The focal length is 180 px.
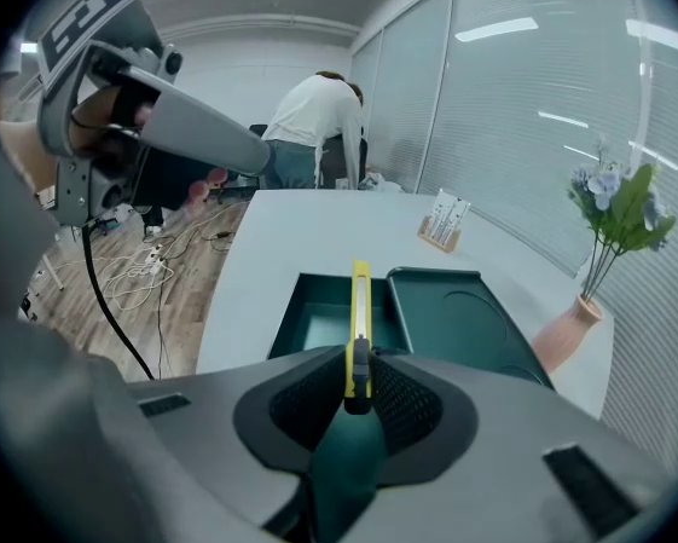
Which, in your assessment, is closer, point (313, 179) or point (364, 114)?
point (313, 179)

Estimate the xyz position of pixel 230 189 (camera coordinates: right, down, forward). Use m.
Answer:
(-2.111, -1.527, 3.023)

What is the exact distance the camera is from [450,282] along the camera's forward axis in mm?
215

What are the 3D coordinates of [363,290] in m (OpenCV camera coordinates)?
(0.018, 0.014, 0.132)

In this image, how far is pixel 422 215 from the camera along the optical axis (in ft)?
2.006

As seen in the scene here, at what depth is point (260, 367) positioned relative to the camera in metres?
0.075

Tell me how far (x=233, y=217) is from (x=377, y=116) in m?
2.197

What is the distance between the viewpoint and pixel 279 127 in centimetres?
78.5

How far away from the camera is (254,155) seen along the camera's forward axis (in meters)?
0.092

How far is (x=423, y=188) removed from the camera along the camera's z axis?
113.5cm

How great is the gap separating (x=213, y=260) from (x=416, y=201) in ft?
5.641

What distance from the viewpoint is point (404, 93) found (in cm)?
106.9

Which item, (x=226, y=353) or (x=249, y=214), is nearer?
(x=226, y=353)

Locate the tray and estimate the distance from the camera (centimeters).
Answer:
[328,313], 25.3 centimeters

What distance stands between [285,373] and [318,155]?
1.025m

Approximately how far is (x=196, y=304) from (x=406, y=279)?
4.747 ft

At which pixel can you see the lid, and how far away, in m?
[457, 311], 0.178 m

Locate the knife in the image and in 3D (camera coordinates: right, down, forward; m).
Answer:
(358, 319), at (0.013, 0.034, 0.124)

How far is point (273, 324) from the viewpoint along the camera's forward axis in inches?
9.30

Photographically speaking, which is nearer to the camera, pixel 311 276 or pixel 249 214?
pixel 311 276
